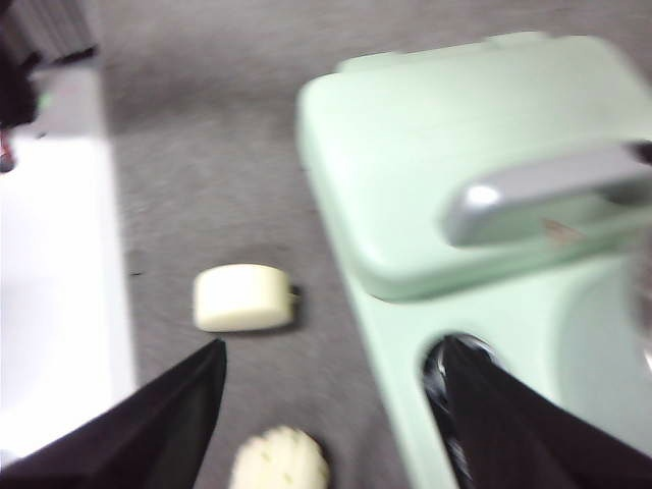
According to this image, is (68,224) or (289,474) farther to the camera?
(68,224)

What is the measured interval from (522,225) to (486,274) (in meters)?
0.04

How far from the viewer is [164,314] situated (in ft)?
1.06

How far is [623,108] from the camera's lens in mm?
321

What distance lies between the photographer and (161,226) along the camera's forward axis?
35.6 cm

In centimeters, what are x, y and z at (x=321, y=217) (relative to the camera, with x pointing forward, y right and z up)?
(37.0, -1.0, 2.1)

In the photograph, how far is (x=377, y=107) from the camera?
1.020 feet

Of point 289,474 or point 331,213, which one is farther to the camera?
point 331,213

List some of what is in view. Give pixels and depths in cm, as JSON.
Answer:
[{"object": "flat mint griddle", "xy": [458, 143], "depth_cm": 29.8}, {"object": "chrome handle", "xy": [542, 180], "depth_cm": 23.9}]

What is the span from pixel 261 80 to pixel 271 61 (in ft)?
0.09

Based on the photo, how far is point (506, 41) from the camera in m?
0.37

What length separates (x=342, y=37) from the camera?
0.47 meters

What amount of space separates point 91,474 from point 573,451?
0.07 meters

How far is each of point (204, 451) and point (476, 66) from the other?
32.3 centimetres

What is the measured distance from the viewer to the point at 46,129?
39.4 cm

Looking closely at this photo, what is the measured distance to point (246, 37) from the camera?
466 mm

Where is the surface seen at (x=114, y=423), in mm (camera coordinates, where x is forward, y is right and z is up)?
(80, -38, -31)
